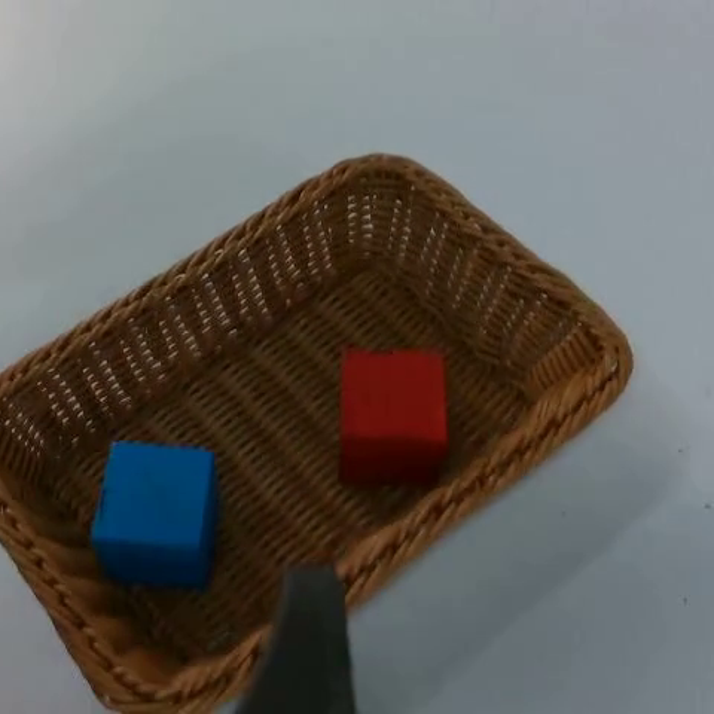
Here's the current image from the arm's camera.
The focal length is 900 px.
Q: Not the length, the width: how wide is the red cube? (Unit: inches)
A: about 2.0 in
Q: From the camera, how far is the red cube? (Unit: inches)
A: about 16.8 in
